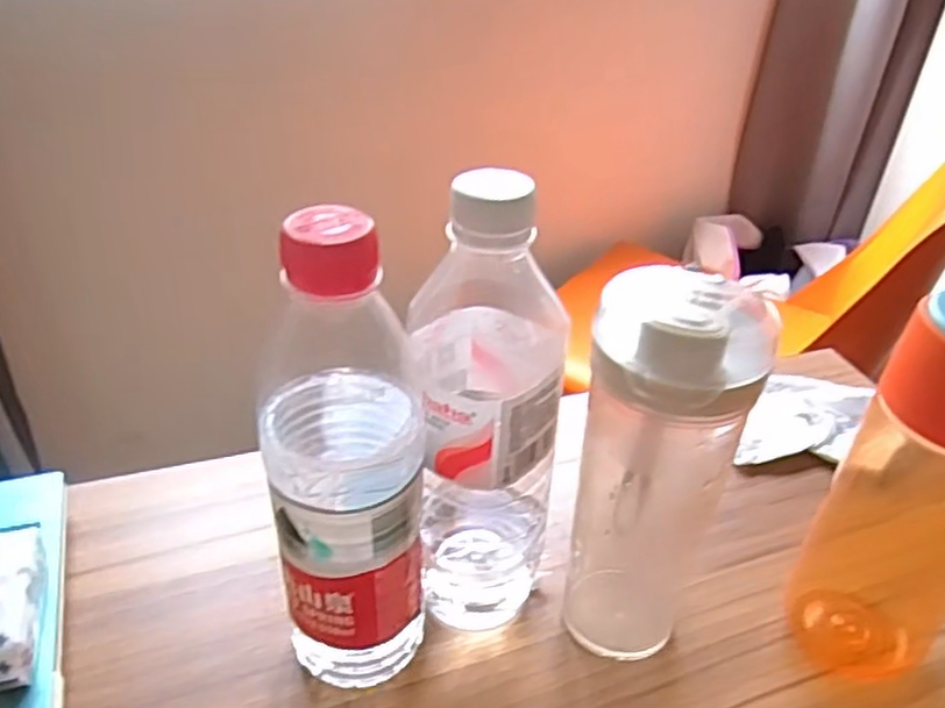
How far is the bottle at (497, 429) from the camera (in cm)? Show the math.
Opposite edges: (485, 168), (485, 629)
Actual size ≈ 20.8 cm
Size in the image = 629 − 168 = 461 px
Focal length ≈ 790 px
Depth = focal length × actual size ÷ size in the image = 790 × 20.8 ÷ 461 = 35.6 cm
